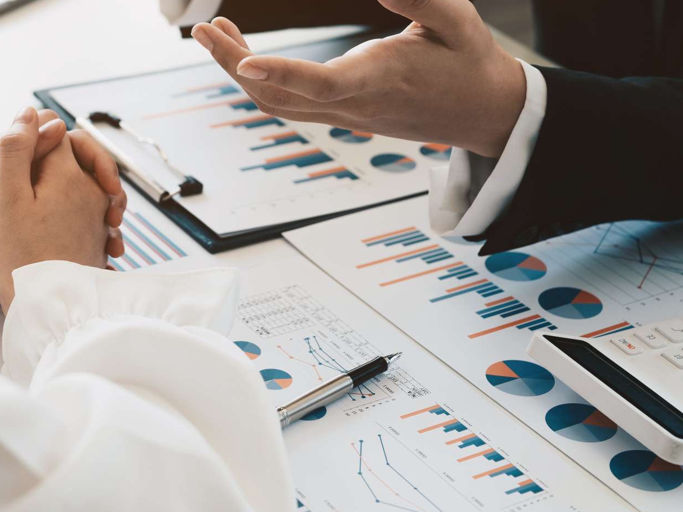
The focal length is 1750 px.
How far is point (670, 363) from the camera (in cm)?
85.0
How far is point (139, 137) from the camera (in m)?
1.029
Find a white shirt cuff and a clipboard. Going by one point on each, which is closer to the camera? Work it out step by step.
White shirt cuff: at (104, 299), depth ≈ 83.5 cm
Clipboard: at (182, 182), depth ≈ 98.3 cm
Compare the depths: 83.5 < 98.3
Closer to the camera: white shirt cuff
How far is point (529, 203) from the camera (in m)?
0.926
